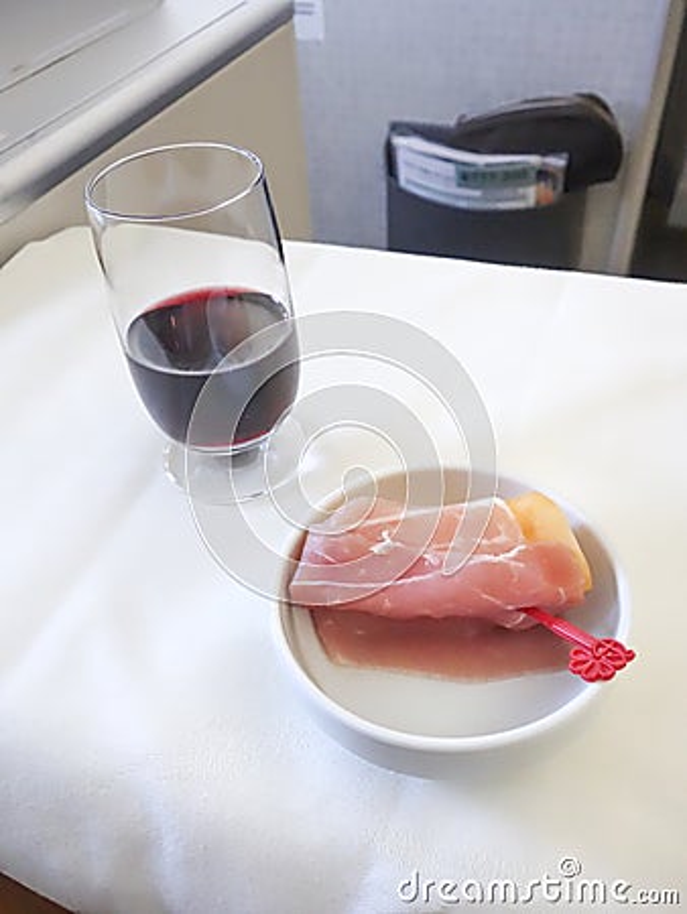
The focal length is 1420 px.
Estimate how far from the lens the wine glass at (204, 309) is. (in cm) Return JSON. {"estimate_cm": 54.3}
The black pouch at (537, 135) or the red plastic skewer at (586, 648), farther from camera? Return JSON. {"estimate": "black pouch"}
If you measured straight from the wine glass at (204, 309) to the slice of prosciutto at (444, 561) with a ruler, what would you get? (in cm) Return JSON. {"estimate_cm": 14.8}
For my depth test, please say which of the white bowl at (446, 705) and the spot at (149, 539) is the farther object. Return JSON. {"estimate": "spot at (149, 539)"}
